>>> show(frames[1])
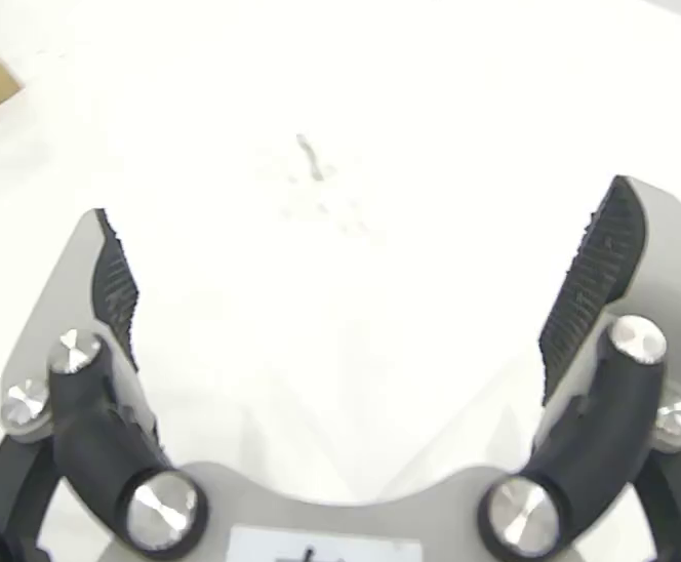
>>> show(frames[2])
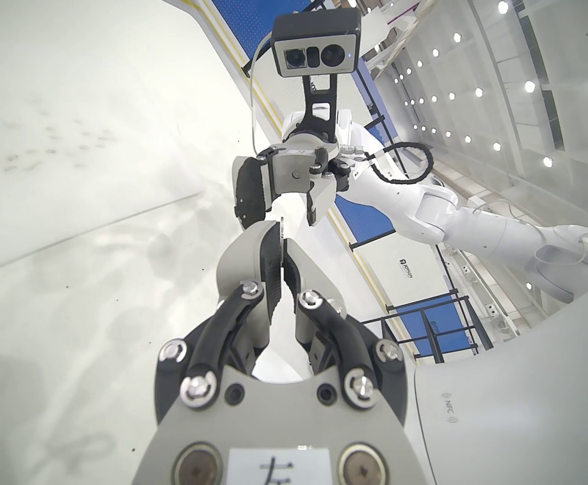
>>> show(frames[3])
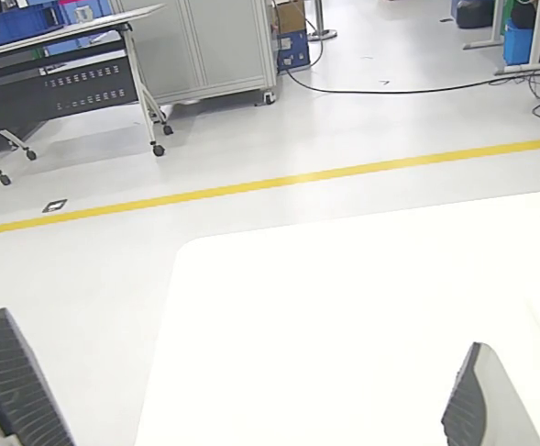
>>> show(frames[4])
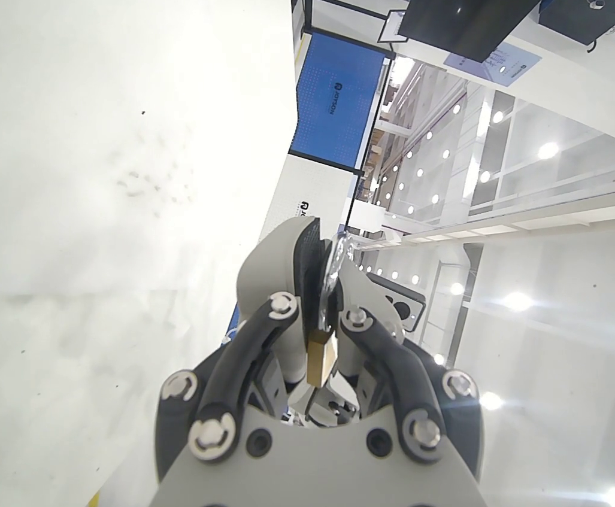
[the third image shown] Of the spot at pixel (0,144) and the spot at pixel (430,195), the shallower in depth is the spot at pixel (430,195).
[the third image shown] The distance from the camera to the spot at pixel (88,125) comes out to 3469 mm.
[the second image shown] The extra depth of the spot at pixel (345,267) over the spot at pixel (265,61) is 976 mm.
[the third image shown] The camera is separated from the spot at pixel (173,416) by 323 mm.
